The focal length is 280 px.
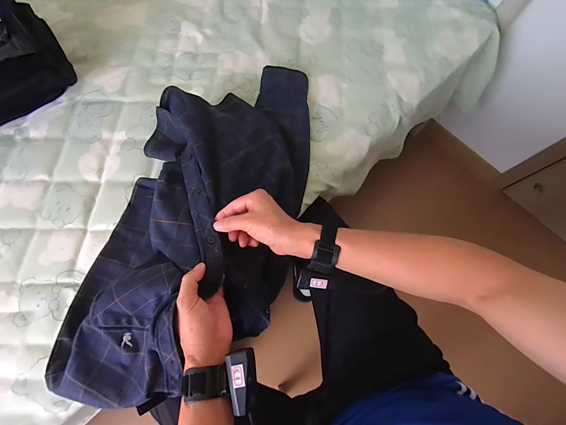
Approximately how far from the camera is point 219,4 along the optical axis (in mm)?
769

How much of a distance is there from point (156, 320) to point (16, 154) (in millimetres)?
559

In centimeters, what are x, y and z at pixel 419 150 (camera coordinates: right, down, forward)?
(68.5, -30.9, 139.9)

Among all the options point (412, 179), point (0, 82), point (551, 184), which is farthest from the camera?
point (412, 179)

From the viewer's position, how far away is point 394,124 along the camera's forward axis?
656mm

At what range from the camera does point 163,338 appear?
14.32 inches

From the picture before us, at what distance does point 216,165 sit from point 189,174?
50mm

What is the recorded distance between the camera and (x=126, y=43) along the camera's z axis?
0.724m

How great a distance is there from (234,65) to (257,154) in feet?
1.037

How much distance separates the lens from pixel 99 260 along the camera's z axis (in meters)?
0.521

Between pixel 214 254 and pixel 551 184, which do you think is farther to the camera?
pixel 551 184

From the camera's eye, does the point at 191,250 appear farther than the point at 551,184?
No

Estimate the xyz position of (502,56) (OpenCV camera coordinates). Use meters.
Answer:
(0.677, -0.480, 0.863)

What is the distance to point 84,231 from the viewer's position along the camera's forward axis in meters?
0.564

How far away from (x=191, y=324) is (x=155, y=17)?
0.808 meters

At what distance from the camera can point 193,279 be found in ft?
1.267

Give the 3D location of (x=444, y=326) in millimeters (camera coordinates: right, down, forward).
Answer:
(387, 272, 670)

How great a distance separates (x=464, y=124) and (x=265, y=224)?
113.9cm

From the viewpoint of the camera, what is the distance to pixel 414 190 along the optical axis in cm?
152.7

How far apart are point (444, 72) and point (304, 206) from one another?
500 mm

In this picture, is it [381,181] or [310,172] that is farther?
[381,181]

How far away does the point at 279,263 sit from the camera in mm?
522

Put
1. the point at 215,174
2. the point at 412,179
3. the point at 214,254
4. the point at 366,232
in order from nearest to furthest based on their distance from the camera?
the point at 366,232 < the point at 214,254 < the point at 215,174 < the point at 412,179
